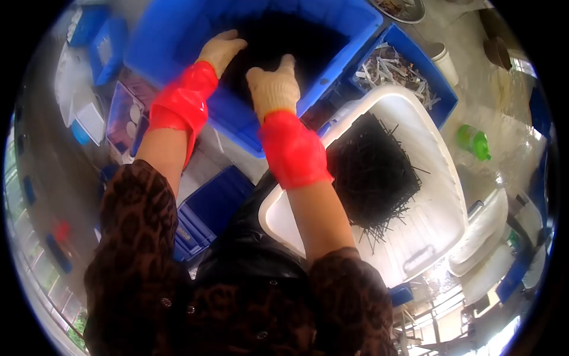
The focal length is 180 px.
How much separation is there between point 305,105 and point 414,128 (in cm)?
35.6

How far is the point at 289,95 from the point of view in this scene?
0.265 meters

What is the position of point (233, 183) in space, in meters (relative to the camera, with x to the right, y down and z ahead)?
(-0.265, -0.008, 1.000)

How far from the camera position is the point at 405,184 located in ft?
2.484

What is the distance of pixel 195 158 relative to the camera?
1.209 m

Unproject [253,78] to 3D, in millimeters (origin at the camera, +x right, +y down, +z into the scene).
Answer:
(-44, -172, 256)

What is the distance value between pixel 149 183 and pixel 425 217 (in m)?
0.976

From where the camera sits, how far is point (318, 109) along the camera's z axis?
906mm

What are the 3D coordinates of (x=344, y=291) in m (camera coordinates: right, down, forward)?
(0.074, 0.124, 0.176)

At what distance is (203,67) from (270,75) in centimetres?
13.6

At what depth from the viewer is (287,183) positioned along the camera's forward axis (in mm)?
275

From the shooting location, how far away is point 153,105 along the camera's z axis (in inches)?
9.19

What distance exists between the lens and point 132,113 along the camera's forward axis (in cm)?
99.0

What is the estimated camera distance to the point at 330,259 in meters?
0.216

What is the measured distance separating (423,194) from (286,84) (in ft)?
2.825

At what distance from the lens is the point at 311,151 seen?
9.79 inches

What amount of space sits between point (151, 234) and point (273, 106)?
233 mm
